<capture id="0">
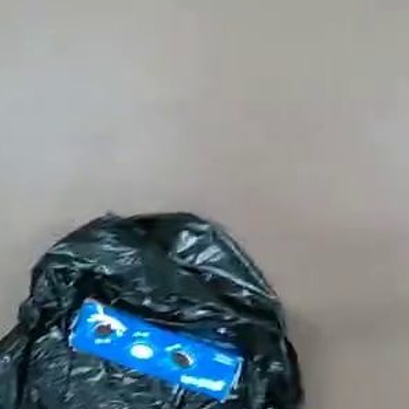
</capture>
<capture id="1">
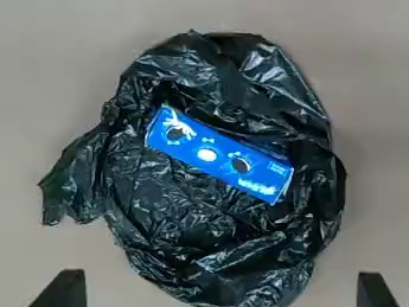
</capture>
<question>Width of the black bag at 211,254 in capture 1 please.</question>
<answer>approx. 33 centimetres</answer>
